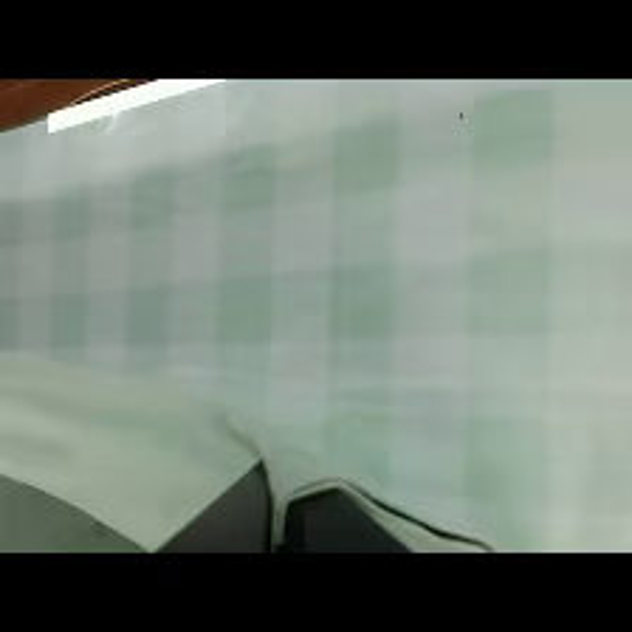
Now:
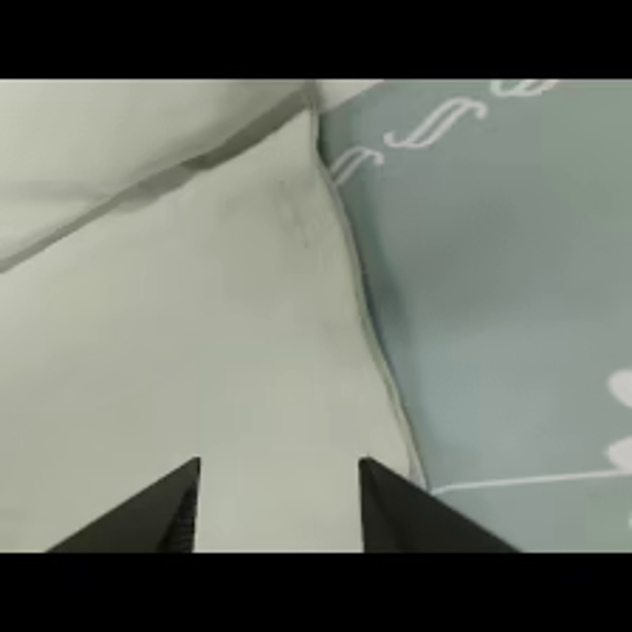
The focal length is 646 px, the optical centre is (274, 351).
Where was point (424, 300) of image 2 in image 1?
out of view
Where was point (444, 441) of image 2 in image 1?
out of view
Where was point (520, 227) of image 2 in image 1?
out of view
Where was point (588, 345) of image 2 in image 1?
out of view
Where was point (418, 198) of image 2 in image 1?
out of view
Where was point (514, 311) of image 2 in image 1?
out of view
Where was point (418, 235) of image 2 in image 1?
out of view
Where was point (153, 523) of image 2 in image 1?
on the gripper
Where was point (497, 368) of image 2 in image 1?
out of view
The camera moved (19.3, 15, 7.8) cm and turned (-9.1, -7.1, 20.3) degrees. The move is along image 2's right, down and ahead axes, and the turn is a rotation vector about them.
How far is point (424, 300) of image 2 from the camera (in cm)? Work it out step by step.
In image 1: out of view, so can't triangulate
Estimated depth ≈ 23.0 cm
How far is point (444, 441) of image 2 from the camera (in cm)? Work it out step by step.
In image 1: out of view, so can't triangulate
Estimated depth ≈ 23.9 cm
